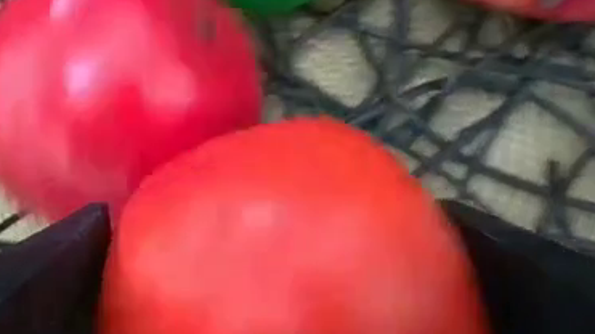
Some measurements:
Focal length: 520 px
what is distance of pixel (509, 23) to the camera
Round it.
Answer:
19 centimetres
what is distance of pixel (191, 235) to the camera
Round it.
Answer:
7 centimetres
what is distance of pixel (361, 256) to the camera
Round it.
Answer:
7 centimetres
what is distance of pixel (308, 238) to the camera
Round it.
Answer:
7 centimetres
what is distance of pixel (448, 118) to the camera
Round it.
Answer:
19 centimetres
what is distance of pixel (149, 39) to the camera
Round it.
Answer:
11 centimetres
